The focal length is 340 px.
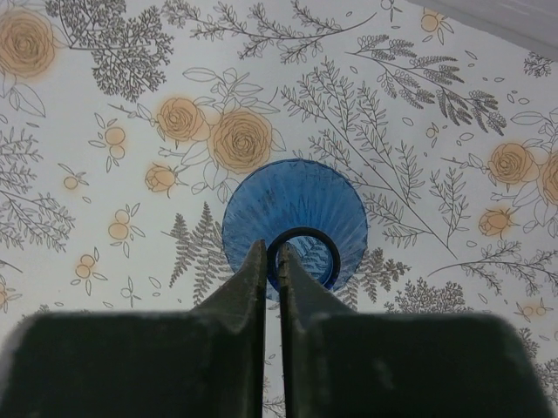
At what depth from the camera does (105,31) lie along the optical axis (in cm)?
20.9

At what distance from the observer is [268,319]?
0.751ft

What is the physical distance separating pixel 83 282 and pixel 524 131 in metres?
0.305

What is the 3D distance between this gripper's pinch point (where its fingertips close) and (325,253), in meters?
0.028

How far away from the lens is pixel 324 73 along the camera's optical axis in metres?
0.213

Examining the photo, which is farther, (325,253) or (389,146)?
(389,146)

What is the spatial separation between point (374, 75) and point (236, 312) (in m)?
0.187

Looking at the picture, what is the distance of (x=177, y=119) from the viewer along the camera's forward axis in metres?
0.215

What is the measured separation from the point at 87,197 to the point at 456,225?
242 mm

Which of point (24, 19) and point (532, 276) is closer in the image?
point (24, 19)

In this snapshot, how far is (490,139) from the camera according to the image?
0.219 m

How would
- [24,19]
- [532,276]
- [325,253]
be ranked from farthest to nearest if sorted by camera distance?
[532,276] > [24,19] > [325,253]

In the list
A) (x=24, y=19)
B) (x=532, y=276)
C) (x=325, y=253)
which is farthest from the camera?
(x=532, y=276)

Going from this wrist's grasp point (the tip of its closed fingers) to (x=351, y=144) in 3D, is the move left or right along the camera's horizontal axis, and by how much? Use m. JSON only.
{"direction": "right", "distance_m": 0.050}

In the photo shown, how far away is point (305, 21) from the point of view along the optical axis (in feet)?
0.688

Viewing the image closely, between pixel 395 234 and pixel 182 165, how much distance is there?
5.72 inches

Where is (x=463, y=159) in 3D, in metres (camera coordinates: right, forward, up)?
(0.120, 0.220, 0.033)

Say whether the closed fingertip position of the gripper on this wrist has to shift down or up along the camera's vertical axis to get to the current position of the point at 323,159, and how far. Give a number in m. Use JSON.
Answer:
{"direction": "up", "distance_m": 0.050}

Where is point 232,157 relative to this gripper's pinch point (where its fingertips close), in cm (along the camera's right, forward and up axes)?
(-2.7, 6.8, 5.1)

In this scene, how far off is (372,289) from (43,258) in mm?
220

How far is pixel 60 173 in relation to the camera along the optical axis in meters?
0.218

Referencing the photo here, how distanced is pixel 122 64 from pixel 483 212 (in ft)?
0.823

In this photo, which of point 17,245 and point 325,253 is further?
point 17,245

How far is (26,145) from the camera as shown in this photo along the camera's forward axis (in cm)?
21.6

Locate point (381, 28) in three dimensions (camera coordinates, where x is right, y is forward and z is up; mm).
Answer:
(65, 211, 113)

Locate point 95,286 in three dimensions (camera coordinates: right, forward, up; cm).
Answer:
(-12.1, 22.6, -5.1)

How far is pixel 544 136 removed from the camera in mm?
219
